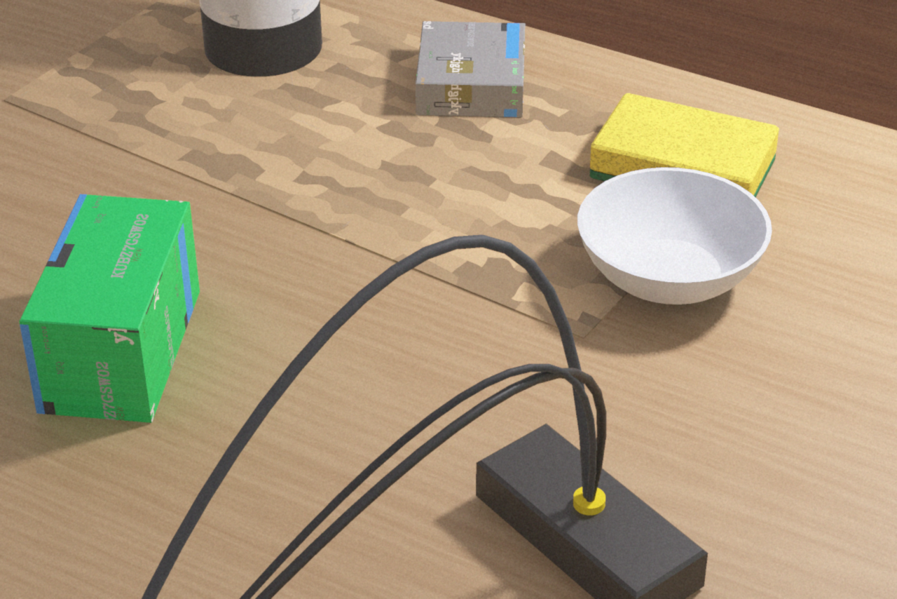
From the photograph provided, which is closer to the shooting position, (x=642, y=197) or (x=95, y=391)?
(x=95, y=391)

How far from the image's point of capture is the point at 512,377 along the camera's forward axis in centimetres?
111.4

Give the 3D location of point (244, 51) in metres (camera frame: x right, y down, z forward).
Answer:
(-0.148, -0.179, 1.361)

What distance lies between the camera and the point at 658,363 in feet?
3.69

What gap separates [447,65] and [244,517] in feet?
1.42

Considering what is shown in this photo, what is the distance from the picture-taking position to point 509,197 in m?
1.25

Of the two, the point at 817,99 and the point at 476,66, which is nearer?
the point at 476,66

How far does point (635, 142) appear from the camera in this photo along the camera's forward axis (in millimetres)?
1256

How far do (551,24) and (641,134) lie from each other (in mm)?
1750

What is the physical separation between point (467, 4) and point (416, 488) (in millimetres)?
2075

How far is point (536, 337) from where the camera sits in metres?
1.14

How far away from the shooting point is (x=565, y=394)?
3.615ft

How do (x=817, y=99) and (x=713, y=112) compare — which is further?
(x=817, y=99)

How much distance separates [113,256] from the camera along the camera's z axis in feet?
3.58

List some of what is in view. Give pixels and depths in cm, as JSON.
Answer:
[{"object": "box", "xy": [470, 69], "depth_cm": 132.8}, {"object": "sponge", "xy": [682, 142], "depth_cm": 125.5}]

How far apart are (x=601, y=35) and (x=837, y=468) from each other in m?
1.97

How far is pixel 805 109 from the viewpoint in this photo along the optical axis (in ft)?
4.39

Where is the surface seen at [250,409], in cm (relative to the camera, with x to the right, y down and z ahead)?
(-11.5, 6.4, 109.3)
